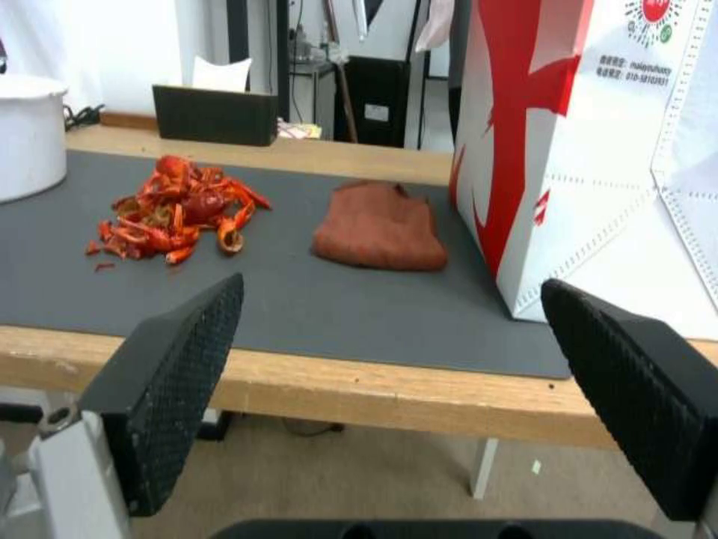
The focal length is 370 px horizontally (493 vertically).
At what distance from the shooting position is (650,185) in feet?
1.097

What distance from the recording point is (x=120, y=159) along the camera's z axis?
68.4cm

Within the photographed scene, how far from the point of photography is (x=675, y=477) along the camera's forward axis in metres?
0.076

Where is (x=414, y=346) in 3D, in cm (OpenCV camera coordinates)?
(5.1, 5.2, 33.7)

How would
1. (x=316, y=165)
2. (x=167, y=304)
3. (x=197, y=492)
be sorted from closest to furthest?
(x=167, y=304) < (x=316, y=165) < (x=197, y=492)

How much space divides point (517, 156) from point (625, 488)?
121.4 centimetres

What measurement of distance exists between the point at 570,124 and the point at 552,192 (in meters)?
0.046

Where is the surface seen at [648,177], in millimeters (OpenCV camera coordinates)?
(263, -65, 331)

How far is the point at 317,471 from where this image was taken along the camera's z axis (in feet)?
3.841

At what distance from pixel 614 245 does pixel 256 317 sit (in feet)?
1.153

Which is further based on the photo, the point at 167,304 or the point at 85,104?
the point at 85,104

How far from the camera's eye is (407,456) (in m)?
1.223

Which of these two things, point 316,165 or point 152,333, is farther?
point 316,165

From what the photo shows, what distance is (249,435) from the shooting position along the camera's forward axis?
1260mm

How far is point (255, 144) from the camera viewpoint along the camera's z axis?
875mm

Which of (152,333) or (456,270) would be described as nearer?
(152,333)

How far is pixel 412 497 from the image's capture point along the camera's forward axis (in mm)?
1120

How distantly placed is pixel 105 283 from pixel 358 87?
105.11 inches

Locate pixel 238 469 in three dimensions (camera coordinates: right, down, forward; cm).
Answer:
(-39.0, 47.4, 116.6)

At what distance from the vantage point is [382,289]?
1.334 feet

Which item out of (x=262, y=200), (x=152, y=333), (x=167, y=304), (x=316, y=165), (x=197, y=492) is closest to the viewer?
(x=152, y=333)

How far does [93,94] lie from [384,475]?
3.810 ft

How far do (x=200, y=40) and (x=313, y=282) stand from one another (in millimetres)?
936
